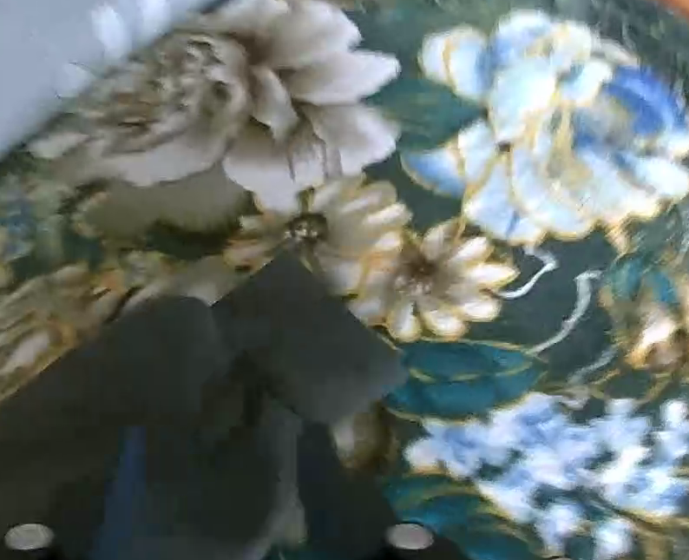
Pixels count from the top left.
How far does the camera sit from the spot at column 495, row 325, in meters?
0.250m
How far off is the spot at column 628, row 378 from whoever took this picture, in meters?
0.224m
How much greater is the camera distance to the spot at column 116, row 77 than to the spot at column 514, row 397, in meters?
0.157m
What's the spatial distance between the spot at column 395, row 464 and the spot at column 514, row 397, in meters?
0.062m
